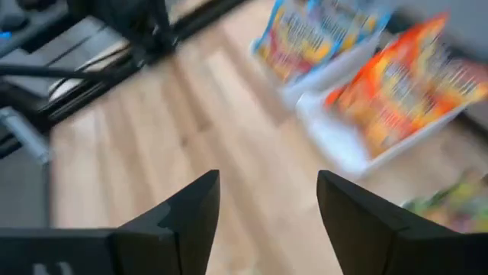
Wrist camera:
the packet near x=295, y=46 in-plane TCP correction = right: 6.5 cm, up: 5.6 cm
forward gap from the jaw tips along the tool axis to the packet near x=295, y=46 = 32.5 cm
fingertips to the white tray near x=334, y=134 along approach axis = 29.5 cm
hand lateral shift for the white tray near x=334, y=134 = right: 13.5 cm
